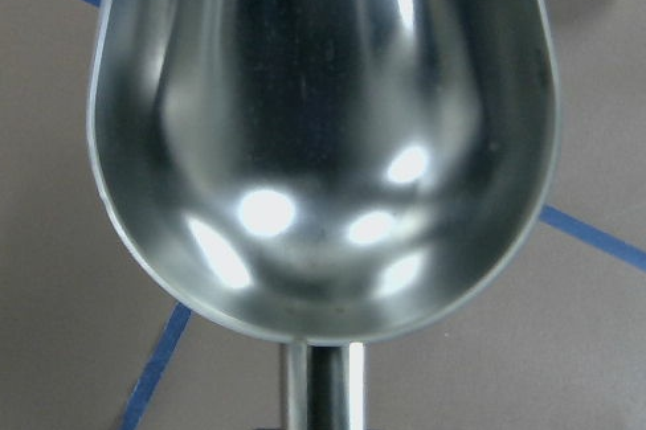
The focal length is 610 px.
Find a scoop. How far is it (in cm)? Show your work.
Location: (322, 102)
Edge pixels: (89, 138), (555, 138)
Apparent size = 555 - 89 = 466 px
Real size ≈ 12.5 cm
Distance = focal length × real size / apparent size = 610 × 12.5 / 466 = 16.4 cm
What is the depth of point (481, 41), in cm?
17.0
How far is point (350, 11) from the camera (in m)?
0.173
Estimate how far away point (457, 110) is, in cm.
16.7
